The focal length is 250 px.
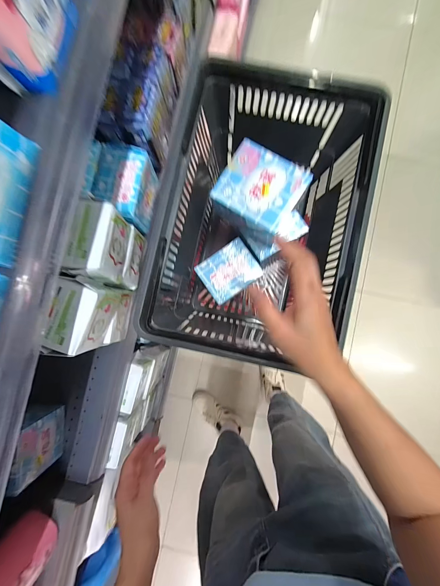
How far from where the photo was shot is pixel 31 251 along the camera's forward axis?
26.9cm

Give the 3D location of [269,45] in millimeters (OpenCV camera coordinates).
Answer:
(220, -1089, 1115)

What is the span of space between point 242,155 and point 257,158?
2.6 centimetres

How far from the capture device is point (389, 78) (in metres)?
1.090

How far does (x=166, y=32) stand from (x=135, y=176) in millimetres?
291

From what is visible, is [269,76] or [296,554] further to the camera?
[269,76]

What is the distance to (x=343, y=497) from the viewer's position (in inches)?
16.52

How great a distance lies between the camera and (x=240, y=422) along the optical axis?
1015mm

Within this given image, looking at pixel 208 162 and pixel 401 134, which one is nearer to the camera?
pixel 208 162

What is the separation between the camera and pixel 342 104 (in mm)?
430

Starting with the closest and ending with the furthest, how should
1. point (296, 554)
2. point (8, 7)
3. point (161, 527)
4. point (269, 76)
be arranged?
point (8, 7) → point (296, 554) → point (269, 76) → point (161, 527)

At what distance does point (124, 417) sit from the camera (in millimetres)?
652

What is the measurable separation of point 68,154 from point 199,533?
0.815 m

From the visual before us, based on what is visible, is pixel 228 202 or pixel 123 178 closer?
pixel 228 202

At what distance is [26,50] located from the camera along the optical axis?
0.224m

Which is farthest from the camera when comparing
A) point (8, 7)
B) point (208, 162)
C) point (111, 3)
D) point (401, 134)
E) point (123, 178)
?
point (401, 134)

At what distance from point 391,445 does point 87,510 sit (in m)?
0.639

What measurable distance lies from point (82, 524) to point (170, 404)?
0.511 metres

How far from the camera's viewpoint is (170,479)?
40.59 inches

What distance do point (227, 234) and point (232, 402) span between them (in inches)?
28.04

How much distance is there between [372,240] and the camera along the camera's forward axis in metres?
1.039

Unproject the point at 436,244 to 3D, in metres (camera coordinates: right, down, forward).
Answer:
(0.883, -0.198, 1.033)

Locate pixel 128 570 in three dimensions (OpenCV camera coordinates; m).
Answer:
(-0.103, 0.312, 0.284)
